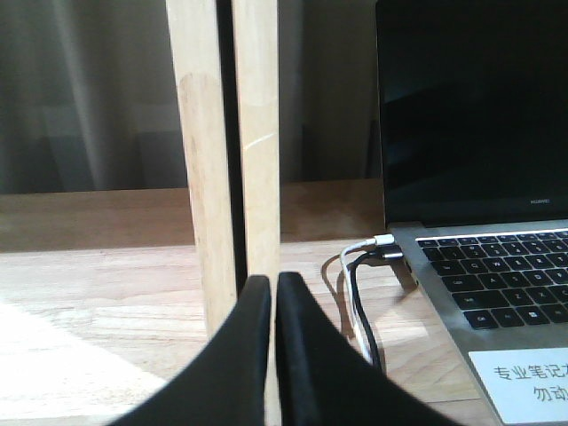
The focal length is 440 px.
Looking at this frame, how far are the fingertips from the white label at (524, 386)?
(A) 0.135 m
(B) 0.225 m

B

